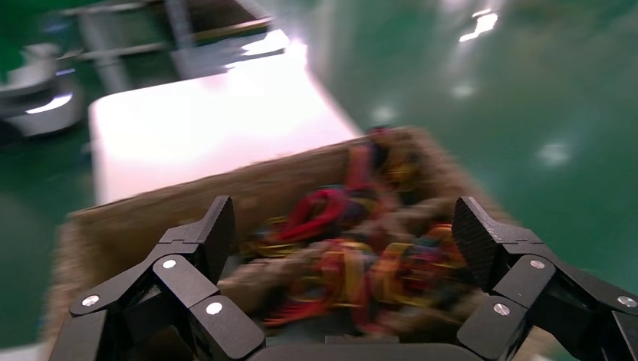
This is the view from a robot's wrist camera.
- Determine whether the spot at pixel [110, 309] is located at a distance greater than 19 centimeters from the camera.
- no
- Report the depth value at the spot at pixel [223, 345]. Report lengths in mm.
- Approximately 70 millimeters.
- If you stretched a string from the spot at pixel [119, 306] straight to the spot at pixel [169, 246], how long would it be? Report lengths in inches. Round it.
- Estimated: 1 inch.
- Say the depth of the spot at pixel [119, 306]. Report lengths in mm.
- I'd say 85 millimeters.
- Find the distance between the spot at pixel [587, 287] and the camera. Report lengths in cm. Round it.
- It's roughly 9 centimeters from the lens.
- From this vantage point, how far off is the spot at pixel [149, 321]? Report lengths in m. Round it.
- Roughly 0.09 meters.
